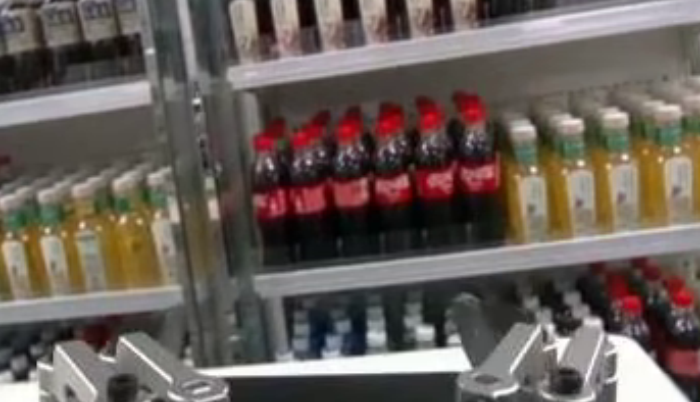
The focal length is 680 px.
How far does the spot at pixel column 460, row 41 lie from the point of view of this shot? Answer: About 1.094 m.
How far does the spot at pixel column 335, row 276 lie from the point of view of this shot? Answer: About 1.149 m.
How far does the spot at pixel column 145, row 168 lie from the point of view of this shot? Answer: About 1.276 m.
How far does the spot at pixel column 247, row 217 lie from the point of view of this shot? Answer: About 1.190 m.
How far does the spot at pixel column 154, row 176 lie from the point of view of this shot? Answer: About 1.182 m.
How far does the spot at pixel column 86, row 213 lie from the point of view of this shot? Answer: About 1.198 m.
